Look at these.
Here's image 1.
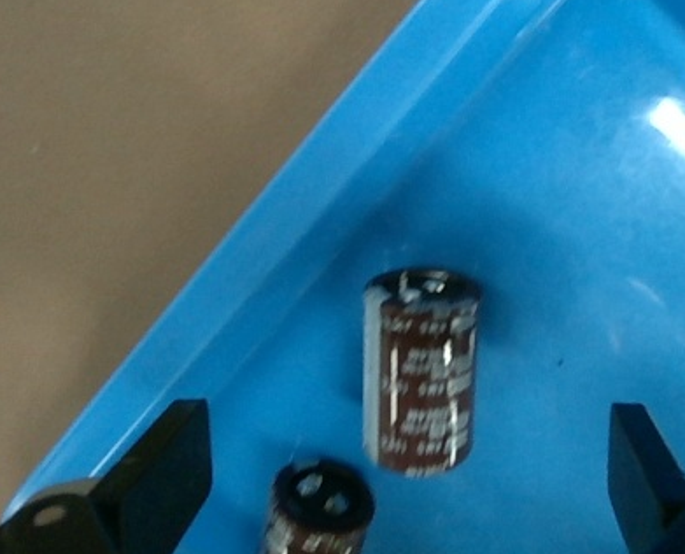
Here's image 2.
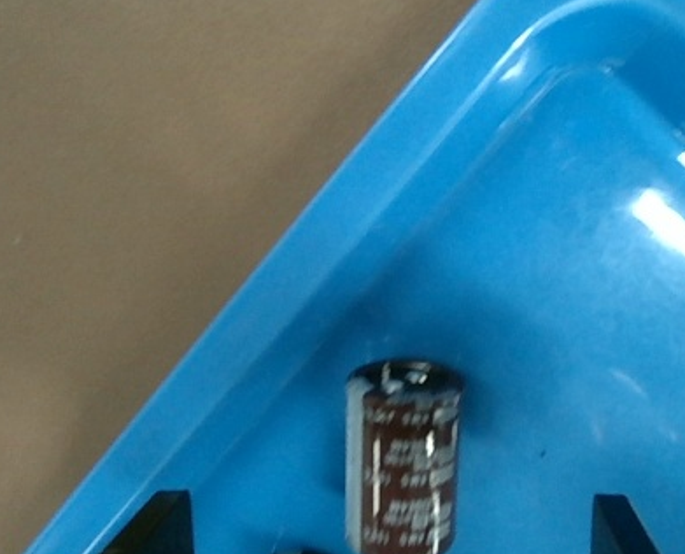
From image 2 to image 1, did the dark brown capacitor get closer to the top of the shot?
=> yes
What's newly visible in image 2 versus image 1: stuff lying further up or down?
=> up
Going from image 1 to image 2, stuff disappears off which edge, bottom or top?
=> bottom
